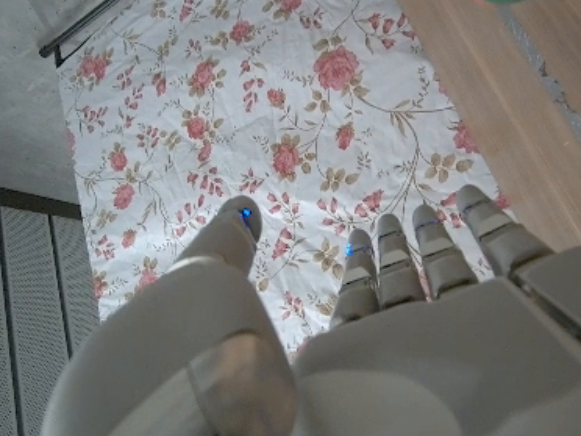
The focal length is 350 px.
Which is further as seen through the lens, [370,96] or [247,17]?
[247,17]

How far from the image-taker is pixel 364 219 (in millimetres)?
571

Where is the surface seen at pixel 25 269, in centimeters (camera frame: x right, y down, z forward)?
(-101.1, 18.5, 145.1)

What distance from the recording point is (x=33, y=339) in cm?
137.5

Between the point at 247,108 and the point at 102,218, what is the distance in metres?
0.42

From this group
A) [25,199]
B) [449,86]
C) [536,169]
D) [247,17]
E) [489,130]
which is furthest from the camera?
[25,199]

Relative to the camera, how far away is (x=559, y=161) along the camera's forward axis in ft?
0.91

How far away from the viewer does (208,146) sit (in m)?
0.75

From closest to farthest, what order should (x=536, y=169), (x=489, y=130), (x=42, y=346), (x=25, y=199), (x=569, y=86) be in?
(x=569, y=86)
(x=536, y=169)
(x=489, y=130)
(x=42, y=346)
(x=25, y=199)

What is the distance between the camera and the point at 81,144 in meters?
0.92

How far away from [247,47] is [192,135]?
0.20m

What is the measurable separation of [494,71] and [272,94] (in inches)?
17.57

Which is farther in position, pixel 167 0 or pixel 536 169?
pixel 167 0

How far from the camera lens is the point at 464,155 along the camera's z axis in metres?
0.52

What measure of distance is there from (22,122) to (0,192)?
37.9 cm

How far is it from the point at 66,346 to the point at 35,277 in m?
0.28

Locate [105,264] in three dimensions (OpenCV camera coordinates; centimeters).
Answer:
(-40.6, 9.7, 81.8)

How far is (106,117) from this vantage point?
2.946ft

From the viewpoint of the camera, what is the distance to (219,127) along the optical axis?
747 millimetres

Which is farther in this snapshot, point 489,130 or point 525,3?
point 489,130

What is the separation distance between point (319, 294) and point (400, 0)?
0.47 meters

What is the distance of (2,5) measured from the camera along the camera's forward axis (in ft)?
3.12

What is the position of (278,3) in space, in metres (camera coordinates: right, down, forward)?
(-0.020, -0.404, 0.726)
